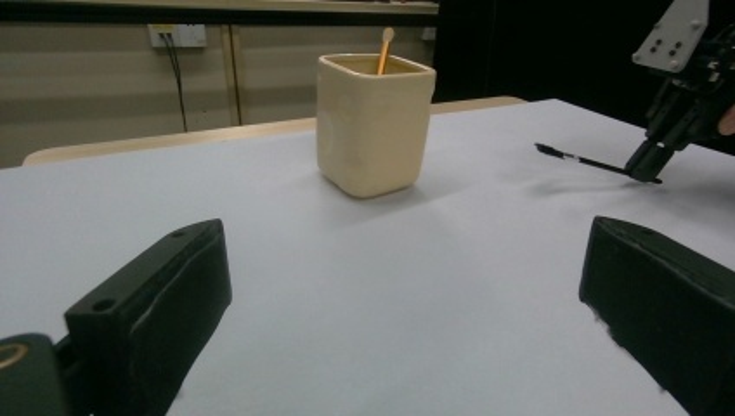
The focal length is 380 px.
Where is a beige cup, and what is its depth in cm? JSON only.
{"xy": [373, 106], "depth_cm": 28.8}
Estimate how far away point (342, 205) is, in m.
0.331
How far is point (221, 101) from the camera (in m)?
1.425
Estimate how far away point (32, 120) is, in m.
1.120
